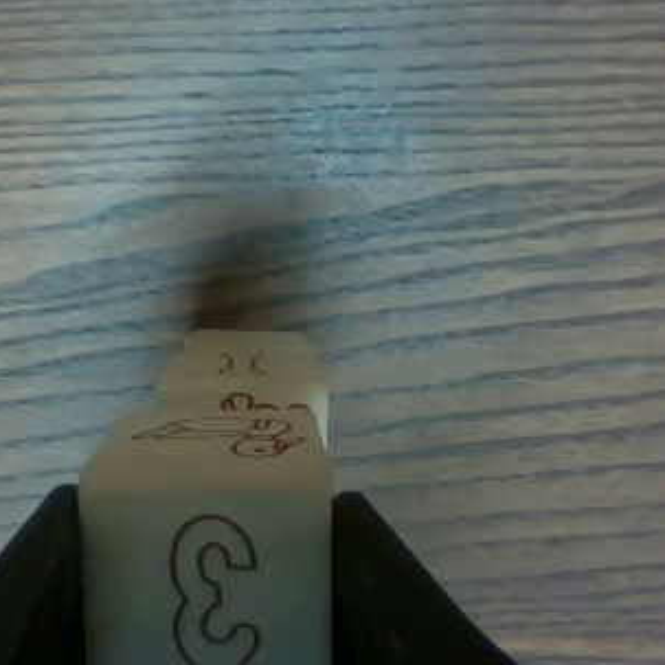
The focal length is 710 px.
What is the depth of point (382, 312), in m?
0.18
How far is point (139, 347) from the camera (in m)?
0.19
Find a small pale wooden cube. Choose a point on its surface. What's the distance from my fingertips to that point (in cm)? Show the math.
Where the fingertips would meet: pixel (229, 528), depth ≈ 9.5 cm
Small pale wooden cube: pixel (205, 486), depth ≈ 8.0 cm
Ahead = object depth - fingertip depth = 8.0 - 9.5 = -1.5 cm
Right of the fingertips ≈ -0.3 cm
Down from the fingertips ≈ -1.0 cm
Straight-line distance = sqrt(ahead^2 + right^2 + down^2) = sqrt((-1.5)^2 + (-0.3)^2 + (-1.0)^2) = 1.8 cm
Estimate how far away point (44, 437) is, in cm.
18.8
